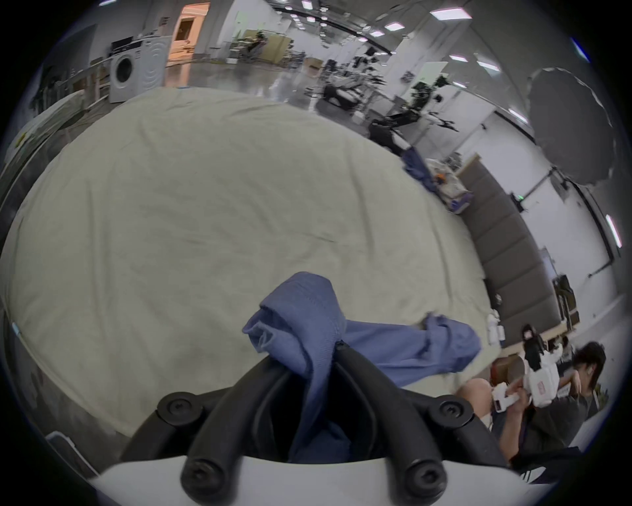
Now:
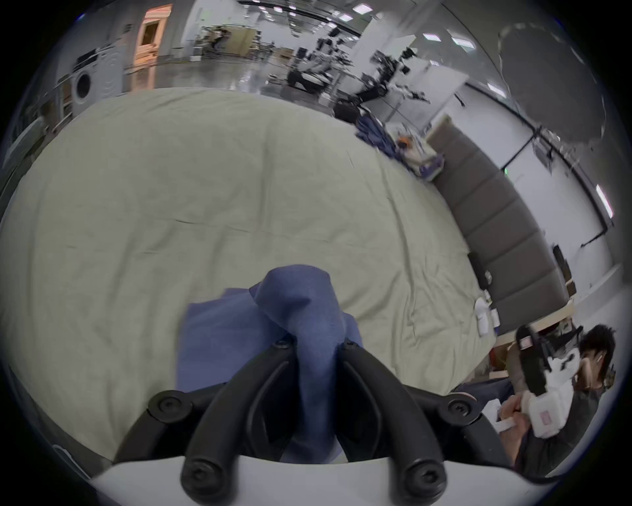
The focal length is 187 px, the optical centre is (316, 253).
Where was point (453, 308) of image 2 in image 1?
[473, 319]
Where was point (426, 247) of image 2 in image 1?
[457, 271]
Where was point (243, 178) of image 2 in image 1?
[348, 208]
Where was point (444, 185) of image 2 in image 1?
[469, 218]
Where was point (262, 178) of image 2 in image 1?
[360, 210]
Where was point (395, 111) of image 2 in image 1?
[423, 135]
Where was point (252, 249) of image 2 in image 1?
[369, 266]
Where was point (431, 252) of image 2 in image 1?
[460, 276]
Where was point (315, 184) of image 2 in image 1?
[391, 218]
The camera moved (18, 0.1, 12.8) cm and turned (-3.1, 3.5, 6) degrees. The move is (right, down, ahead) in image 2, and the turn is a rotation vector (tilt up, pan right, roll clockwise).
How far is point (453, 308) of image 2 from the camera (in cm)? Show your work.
Match in image 1: (473, 319)
Lens distortion: too large to triangulate
Depth by eye ≈ 40.1 cm
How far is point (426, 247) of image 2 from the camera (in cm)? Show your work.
Match in image 1: (457, 271)
Lens distortion: too large to triangulate
Depth by eye ≈ 47.1 cm
